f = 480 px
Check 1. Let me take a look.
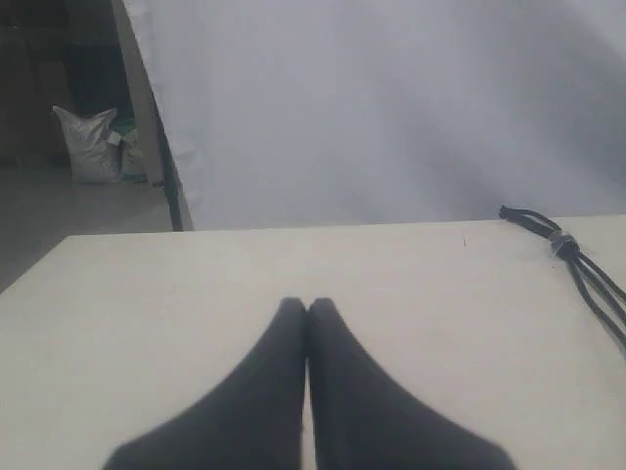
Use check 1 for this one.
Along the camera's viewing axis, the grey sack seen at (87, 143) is 109.4 inches out.
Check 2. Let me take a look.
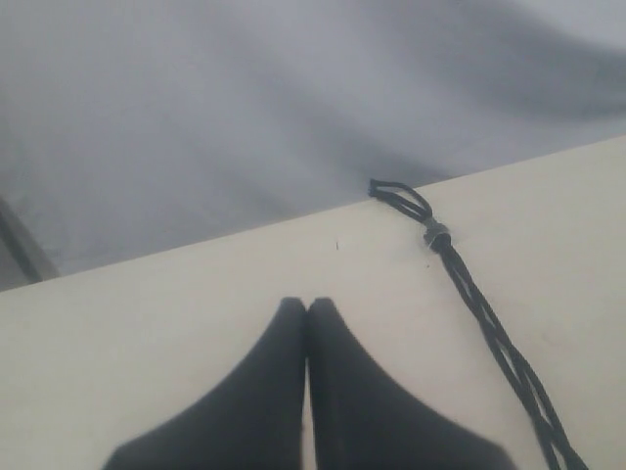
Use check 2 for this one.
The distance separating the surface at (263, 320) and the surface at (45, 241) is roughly 23.4 inches.
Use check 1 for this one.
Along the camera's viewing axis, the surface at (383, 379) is 3.0 inches out.
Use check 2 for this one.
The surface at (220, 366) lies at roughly 19.0 inches from the camera.
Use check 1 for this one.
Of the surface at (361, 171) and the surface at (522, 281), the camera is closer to the surface at (522, 281).
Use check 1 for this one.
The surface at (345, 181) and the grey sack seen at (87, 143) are 88.2 inches apart.
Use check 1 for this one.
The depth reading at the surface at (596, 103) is 37.7 inches.
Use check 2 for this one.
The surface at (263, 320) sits 20.8 inches from the camera.
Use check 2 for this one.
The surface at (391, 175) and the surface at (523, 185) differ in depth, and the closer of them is the surface at (523, 185).
